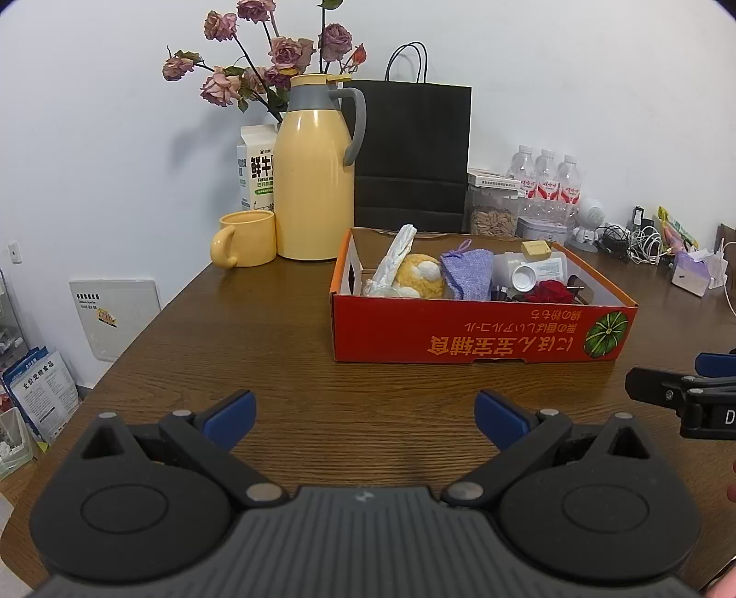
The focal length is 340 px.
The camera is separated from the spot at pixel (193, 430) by 0.082 m.
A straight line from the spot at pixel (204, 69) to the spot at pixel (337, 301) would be 0.748 m long.
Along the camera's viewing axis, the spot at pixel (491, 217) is 0.645 m out.
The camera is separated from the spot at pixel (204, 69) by 0.611 m.
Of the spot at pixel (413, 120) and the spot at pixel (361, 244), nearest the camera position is the spot at pixel (361, 244).
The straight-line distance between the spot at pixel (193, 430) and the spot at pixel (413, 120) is 0.652 m.
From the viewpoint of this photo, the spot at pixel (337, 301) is 0.286 m away.
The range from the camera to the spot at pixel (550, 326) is 0.295 m.
